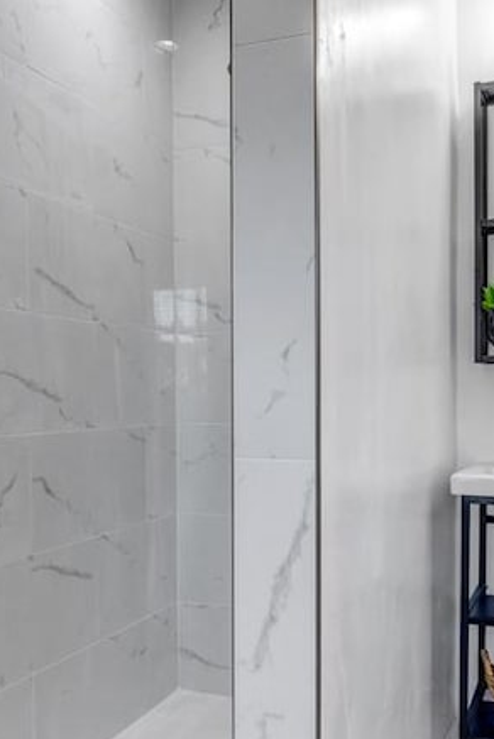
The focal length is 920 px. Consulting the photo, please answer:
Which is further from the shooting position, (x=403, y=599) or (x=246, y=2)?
(x=403, y=599)

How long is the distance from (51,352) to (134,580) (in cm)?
83

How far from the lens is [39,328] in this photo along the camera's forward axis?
7.92ft

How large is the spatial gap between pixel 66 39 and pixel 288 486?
1.77m

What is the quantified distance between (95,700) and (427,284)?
1.50m

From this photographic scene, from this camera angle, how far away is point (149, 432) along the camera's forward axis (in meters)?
2.98

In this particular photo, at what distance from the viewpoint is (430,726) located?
2.29 m

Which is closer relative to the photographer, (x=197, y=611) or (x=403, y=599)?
(x=403, y=599)

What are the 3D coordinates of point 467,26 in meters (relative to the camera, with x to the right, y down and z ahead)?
(0.66, -1.02, 2.81)

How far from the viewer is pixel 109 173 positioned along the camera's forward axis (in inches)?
110

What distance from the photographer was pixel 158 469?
3.03 meters

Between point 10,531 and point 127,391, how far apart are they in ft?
2.33

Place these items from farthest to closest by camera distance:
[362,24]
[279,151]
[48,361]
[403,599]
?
1. [48,361]
2. [403,599]
3. [362,24]
4. [279,151]

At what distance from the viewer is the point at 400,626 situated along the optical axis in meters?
1.93

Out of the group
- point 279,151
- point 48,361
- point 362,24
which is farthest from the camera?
point 48,361

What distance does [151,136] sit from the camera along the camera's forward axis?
120 inches

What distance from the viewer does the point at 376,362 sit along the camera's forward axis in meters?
1.70

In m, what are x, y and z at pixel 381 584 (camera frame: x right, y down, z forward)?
(0.26, 0.41, 1.74)

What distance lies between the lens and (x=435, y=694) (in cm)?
237

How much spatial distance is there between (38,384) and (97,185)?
68 cm

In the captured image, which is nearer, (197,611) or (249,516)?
(249,516)

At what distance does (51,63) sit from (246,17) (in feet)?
4.40

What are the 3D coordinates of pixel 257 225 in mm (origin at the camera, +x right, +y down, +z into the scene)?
(15, -203, 1317)
